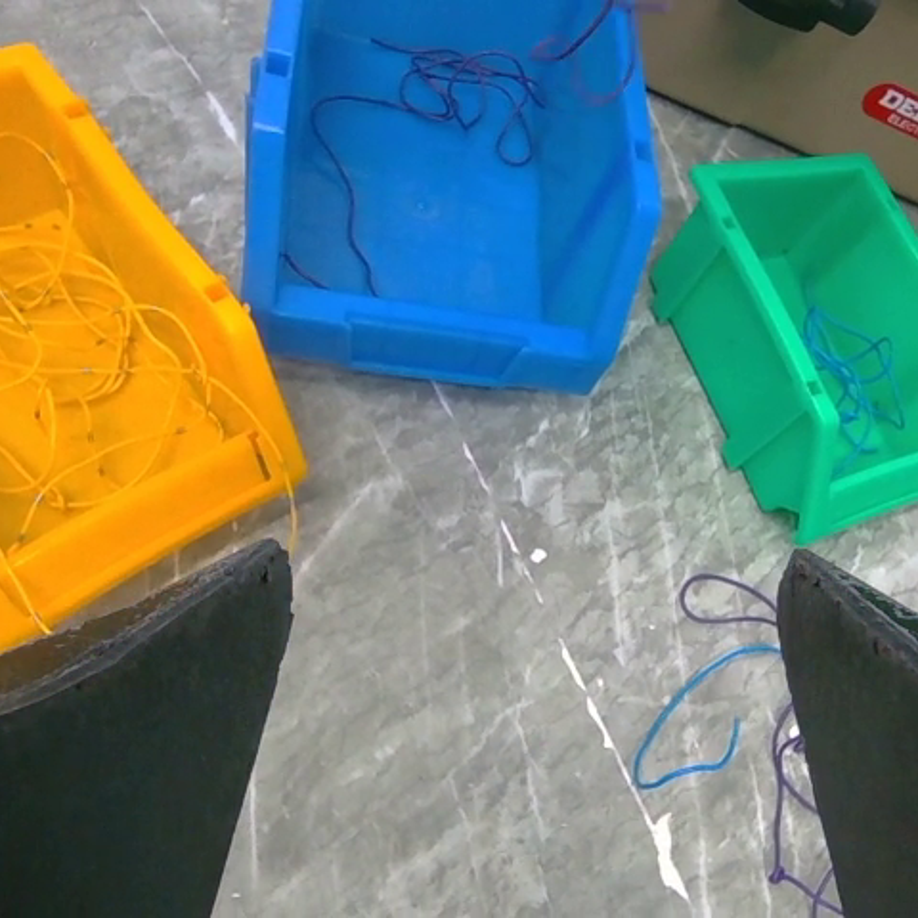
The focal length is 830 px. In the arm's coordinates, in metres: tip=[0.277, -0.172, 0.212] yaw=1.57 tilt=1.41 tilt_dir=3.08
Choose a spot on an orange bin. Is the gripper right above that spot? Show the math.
Orange bin: pixel (14, 358)
Where the gripper would land: (374, 747)
Offset right in the image: about -0.159 m
Offset up in the image: about 0.134 m
Image right, in the arm's axes = (cos(yaw), sin(yaw)) = (cos(1.57), sin(1.57)) = (0.001, 1.000)
Image up, in the arm's axes = (-sin(yaw), cos(yaw)) = (-1.000, 0.001)
Move = offset right * image right + offset up * image up = -0.159 * (0.001, 1.000) + 0.134 * (-1.000, 0.001) = (-0.134, -0.159) m
New position = tip + move = (0.277, -0.172) + (-0.134, -0.159) = (0.143, -0.331) m
Length of the move = sqrt((-0.134)^2 + (-0.159)^2) = 0.208 m
Lined up (within 0.02 m)? 0.208 >= 0.02, so no
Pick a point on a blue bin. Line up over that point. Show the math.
Blue bin: pixel (505, 247)
Where the gripper would land: (374, 747)
Offset right in the image: about 0.035 m
Offset up in the image: about 0.250 m
Image right, in the arm's axes = (cos(yaw), sin(yaw)) = (cos(1.57), sin(1.57)) = (0.001, 1.000)
Image up, in the arm's axes = (-sin(yaw), cos(yaw)) = (-1.000, 0.001)
Move = offset right * image right + offset up * image up = 0.035 * (0.001, 1.000) + 0.250 * (-1.000, 0.001) = (-0.250, 0.035) m
New position = tip + move = (0.277, -0.172) + (-0.250, 0.035) = (0.027, -0.137) m
Length of the move = sqrt((-0.250)^2 + 0.035^2) = 0.252 m
Lined up already (within 0.02 m)? 0.252 >= 0.02, so no
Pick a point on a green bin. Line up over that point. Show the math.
Green bin: pixel (798, 240)
Where the gripper would land: (374, 747)
Offset right in the image: about 0.206 m
Offset up in the image: about 0.295 m
Image right, in the arm's axes = (cos(yaw), sin(yaw)) = (cos(1.57), sin(1.57)) = (0.001, 1.000)
Image up, in the arm's axes = (-sin(yaw), cos(yaw)) = (-1.000, 0.001)
Move = offset right * image right + offset up * image up = 0.206 * (0.001, 1.000) + 0.295 * (-1.000, 0.001) = (-0.295, 0.206) m
New position = tip + move = (0.277, -0.172) + (-0.295, 0.206) = (-0.018, 0.034) m
Length of the move = sqrt((-0.295)^2 + 0.206^2) = 0.360 m
Lined up already (within 0.02 m)? 0.360 >= 0.02, so no
